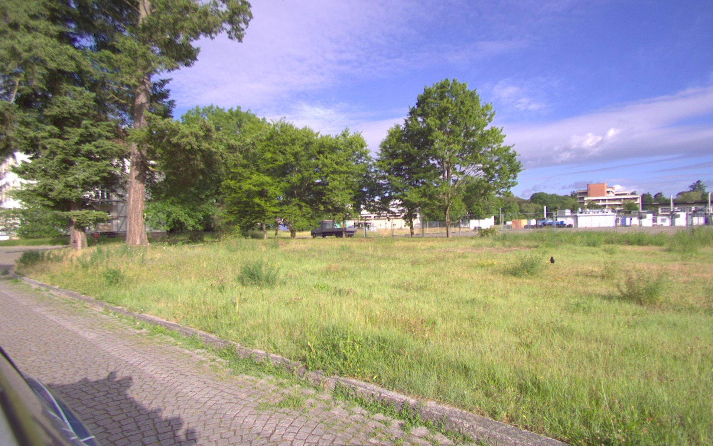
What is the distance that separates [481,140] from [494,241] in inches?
264

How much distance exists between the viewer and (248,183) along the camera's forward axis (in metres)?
30.8

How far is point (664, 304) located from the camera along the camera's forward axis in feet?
20.3

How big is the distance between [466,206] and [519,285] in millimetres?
20213

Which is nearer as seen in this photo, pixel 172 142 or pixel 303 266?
pixel 303 266

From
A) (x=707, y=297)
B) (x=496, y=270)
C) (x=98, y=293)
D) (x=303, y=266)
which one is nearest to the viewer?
(x=707, y=297)

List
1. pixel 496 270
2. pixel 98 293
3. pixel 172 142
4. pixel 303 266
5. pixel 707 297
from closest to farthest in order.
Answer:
pixel 707 297, pixel 98 293, pixel 496 270, pixel 303 266, pixel 172 142

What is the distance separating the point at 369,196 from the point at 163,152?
19489 millimetres

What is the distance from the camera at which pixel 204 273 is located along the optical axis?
10.3m

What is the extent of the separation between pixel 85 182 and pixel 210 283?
13.9 metres

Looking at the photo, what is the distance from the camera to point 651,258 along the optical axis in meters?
12.9

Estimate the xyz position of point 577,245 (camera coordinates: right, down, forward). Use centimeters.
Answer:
(1072, 112, 1755)

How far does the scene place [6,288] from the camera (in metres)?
10.6

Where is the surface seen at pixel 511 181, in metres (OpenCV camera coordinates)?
(10.82, -2.66, 24.93)

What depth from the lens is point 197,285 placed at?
839 centimetres

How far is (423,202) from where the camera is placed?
992 inches

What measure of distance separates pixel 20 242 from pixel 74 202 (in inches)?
1130

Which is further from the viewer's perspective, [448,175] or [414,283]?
[448,175]

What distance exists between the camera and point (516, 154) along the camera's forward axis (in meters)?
24.2

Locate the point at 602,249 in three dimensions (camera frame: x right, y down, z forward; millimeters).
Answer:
(11134, 1181, 16370)

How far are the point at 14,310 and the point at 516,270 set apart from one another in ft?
38.4

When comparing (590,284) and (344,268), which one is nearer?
(590,284)

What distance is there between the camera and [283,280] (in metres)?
8.56
